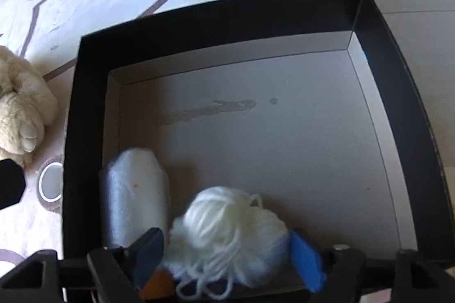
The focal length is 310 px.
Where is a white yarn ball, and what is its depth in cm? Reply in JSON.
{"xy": [228, 230], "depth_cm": 12.8}
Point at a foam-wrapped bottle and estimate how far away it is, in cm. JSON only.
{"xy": [133, 198], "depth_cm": 17.0}
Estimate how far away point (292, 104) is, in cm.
21.7
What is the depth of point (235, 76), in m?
0.228
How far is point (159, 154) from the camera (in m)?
0.218
